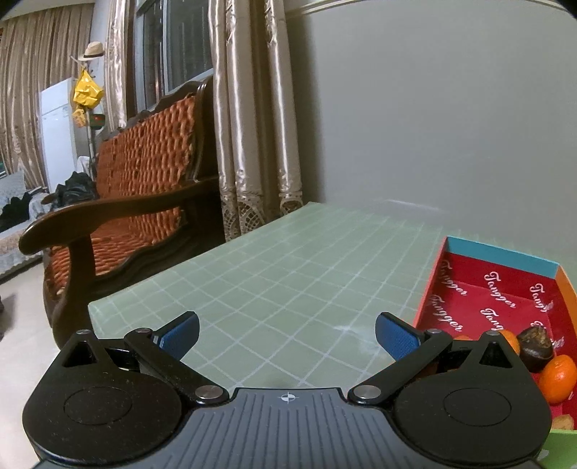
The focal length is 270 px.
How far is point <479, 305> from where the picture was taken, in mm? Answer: About 241 millimetres.
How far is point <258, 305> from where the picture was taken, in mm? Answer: About 285 millimetres.
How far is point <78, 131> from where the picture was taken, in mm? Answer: About 1809 millimetres.
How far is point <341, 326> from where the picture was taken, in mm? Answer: About 247 millimetres.
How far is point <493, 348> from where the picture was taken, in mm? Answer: About 73 millimetres.
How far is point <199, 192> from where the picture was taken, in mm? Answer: About 695 millimetres.
